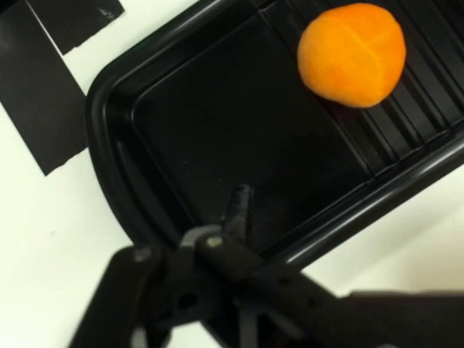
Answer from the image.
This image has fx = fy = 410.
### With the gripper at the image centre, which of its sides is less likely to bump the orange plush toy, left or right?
left

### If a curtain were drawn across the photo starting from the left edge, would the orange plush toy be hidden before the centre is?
no

